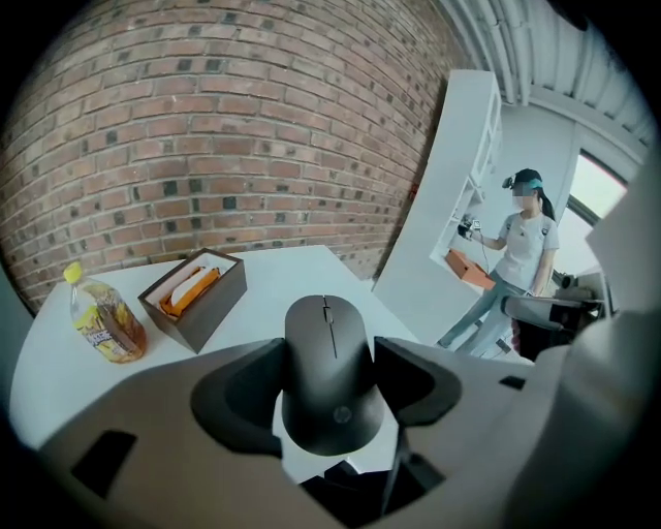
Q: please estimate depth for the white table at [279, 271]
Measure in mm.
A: Around 477 mm
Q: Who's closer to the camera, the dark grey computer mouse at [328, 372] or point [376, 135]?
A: The dark grey computer mouse at [328, 372]
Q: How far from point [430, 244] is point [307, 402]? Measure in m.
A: Around 0.977 m
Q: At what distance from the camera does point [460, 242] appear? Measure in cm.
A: Around 138.6 cm
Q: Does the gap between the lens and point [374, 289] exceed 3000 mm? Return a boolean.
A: False
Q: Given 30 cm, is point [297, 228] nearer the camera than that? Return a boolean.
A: False
